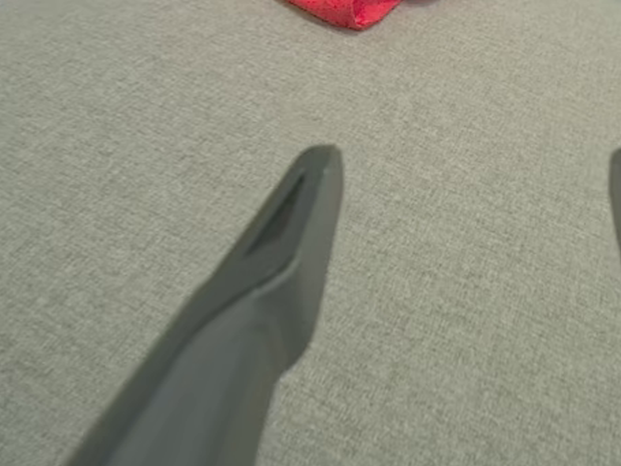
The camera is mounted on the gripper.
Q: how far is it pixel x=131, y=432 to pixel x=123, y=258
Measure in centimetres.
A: 16.9
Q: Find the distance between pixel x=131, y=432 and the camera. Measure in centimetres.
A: 7.1
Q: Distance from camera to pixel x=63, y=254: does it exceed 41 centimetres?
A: No.
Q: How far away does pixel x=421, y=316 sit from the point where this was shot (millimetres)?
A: 228
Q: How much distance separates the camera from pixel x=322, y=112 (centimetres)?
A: 28.9
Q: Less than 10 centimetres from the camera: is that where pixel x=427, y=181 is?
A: No.
